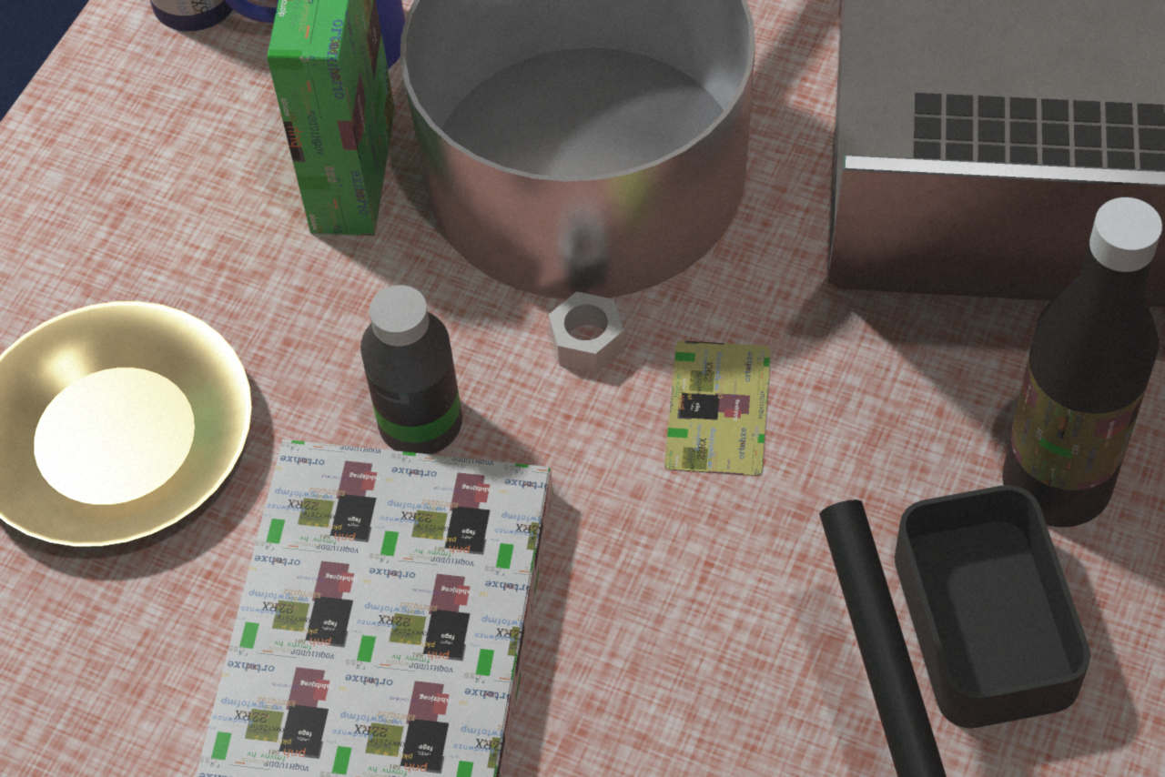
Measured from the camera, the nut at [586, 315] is 124.8 cm away.
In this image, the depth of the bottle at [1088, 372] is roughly 105.0 cm.
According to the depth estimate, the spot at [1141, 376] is 105.7 cm from the camera.
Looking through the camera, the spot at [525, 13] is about 133.0 cm away.
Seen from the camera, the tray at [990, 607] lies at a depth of 114.3 cm.
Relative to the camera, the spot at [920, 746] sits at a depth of 99.6 cm.
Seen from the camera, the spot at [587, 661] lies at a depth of 113.9 cm.
